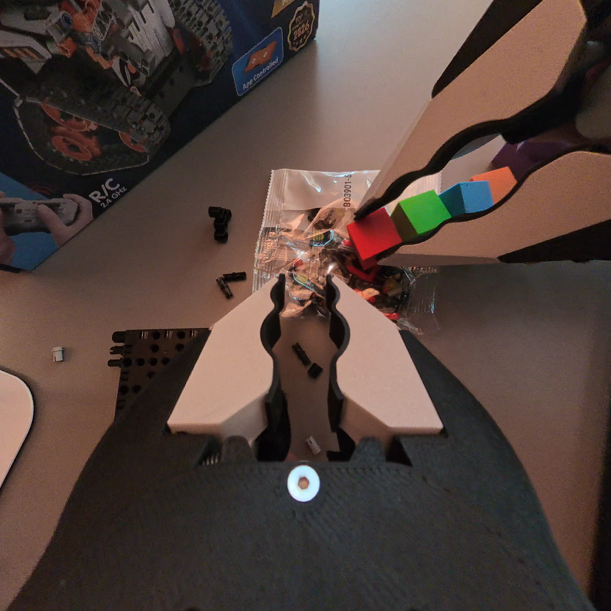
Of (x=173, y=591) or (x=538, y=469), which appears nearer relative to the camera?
(x=173, y=591)

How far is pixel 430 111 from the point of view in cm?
10.5

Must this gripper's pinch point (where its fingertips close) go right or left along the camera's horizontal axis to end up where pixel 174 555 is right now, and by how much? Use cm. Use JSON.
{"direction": "left", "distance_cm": 2.1}

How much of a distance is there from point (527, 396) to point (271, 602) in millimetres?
191

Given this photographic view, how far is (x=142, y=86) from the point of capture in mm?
161

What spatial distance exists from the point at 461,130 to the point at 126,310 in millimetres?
225

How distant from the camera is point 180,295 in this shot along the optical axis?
18.9 cm

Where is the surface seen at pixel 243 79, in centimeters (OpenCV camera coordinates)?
(-5.0, -18.3, 20.8)

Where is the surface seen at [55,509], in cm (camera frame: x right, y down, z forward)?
(-15.9, 13.0, 16.4)

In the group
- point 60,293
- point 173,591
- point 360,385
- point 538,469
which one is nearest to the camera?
point 173,591

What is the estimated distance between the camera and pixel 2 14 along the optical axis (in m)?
0.106

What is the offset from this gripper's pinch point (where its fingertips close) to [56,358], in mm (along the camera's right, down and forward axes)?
(-175, 53, 28)

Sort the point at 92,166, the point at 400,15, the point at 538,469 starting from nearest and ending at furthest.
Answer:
1. the point at 538,469
2. the point at 92,166
3. the point at 400,15

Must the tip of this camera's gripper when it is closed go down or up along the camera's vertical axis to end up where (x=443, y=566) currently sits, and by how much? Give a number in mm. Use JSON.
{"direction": "down", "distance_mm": 56}

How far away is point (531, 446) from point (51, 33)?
1.097 feet

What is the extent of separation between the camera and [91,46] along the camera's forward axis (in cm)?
13.2

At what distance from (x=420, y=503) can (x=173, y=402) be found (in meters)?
0.061

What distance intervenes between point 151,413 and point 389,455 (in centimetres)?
6.2

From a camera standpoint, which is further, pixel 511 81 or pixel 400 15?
pixel 400 15

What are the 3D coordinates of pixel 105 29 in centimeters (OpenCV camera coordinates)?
(-10.2, -14.1, 13.1)

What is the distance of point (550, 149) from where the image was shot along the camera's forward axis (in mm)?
163

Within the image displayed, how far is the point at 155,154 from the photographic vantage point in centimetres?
20.1

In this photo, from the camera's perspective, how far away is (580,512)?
0.147 m

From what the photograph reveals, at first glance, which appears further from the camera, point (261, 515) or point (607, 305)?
point (607, 305)

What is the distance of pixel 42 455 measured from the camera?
6.73 inches

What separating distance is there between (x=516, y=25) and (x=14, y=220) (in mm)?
270

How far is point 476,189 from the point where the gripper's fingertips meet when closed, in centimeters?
11.5
